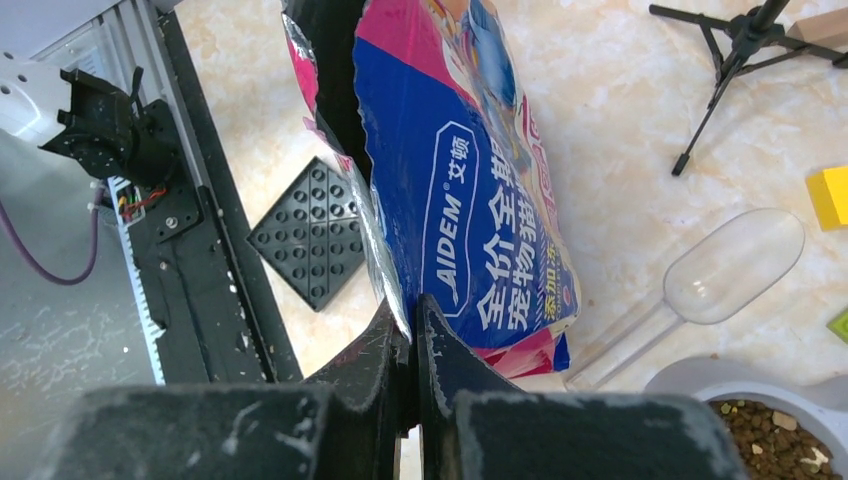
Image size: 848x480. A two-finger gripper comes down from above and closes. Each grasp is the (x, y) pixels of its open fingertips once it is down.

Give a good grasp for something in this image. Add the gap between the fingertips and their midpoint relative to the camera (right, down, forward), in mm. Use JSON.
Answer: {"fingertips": [[683, 236], [757, 306]], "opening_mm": 80, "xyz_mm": [256, 24, 373]}

